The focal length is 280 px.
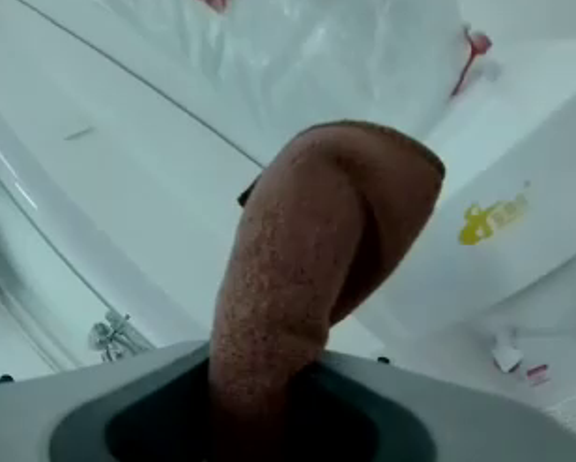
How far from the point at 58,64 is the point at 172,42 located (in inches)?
25.83

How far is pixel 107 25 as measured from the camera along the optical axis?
0.448 m

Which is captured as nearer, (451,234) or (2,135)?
(451,234)

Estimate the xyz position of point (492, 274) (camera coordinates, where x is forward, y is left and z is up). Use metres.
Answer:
(0.190, -0.151, -0.034)

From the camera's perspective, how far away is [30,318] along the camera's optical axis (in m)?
2.808

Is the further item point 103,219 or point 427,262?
point 103,219

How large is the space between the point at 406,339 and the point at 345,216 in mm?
218

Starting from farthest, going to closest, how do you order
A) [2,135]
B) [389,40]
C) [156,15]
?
[2,135], [156,15], [389,40]

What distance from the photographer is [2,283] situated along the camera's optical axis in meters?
2.691

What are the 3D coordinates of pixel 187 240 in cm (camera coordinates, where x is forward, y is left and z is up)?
(67.3, 24.8, -2.6)

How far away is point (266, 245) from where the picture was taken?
8.0cm

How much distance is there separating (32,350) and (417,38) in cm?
453.5

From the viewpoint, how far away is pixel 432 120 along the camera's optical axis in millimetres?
217

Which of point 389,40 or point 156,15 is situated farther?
point 156,15

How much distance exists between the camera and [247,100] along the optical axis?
24.8 centimetres

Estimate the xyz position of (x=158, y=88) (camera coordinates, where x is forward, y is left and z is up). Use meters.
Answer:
(0.510, 0.271, 0.301)

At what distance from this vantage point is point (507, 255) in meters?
0.179

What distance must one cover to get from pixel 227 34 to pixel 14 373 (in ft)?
14.569

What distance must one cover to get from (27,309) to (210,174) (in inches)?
163.22

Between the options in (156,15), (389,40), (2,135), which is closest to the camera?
(389,40)

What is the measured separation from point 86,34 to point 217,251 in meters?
0.641

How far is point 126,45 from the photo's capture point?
468mm

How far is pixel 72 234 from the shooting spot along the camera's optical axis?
1.652ft
